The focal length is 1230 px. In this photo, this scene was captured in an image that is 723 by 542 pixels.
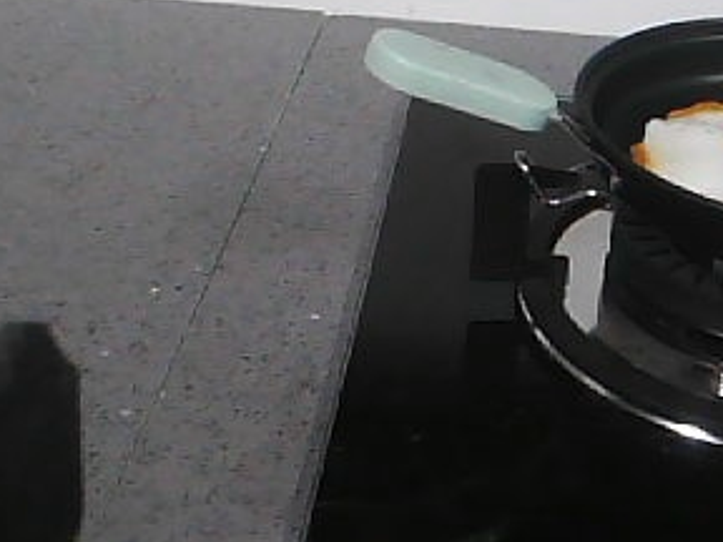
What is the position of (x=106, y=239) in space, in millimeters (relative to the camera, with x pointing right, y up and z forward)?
(-101, 13, 513)

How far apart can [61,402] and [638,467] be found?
321mm

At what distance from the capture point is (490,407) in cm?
42.3

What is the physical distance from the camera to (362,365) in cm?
44.2

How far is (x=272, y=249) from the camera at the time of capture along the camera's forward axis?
0.510 meters

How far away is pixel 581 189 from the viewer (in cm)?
43.6

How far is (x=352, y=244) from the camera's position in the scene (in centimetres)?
51.2

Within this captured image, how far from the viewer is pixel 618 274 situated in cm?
45.4

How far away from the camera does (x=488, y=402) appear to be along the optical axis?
16.76 inches

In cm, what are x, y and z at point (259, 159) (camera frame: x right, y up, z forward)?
(-4.6, 5.1, 57.0)

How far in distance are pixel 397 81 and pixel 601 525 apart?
5.88 inches

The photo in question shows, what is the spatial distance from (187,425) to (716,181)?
0.637 ft

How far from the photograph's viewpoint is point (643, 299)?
439mm

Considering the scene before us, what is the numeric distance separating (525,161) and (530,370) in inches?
2.92

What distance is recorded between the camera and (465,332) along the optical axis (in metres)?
0.458

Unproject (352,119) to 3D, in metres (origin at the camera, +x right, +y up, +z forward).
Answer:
(-0.005, 0.074, 0.605)

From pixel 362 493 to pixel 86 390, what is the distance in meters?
0.106
